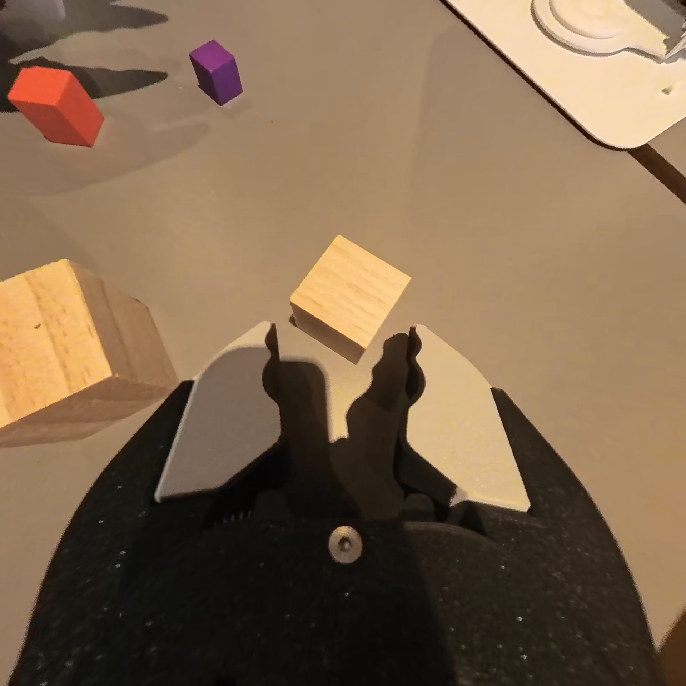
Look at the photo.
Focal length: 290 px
- I'd like to know the distance between the spot at pixel [465, 123] and the spot at pixel [569, 411]. Answer in inches. Roughly is fine.
- Roughly 8 inches.
- farther from camera: the spot at pixel [465, 123] or the spot at pixel [569, 411]?
- The spot at pixel [465, 123].
- I'd like to know the distance between the spot at pixel [39, 152] and the spot at pixel [264, 263]. Answer in inches. Roughly is fine.
- Roughly 6 inches.
- Camera-wise, the spot at pixel [318, 457] or the spot at pixel [245, 250], which is closer?
- The spot at pixel [318, 457].
- What's the distance from my viewpoint to the spot at pixel [39, 152]? Answer in inches. Roughly is fine.
- Roughly 7 inches.
- What is the distance between the camera and the spot at pixel [264, 263]? Answer in inches. Roughly is fine.
- Roughly 7 inches.
- From the camera, how far is the spot at pixel [547, 242]? Answer in inches. Roughly is fine.
- Roughly 7 inches.
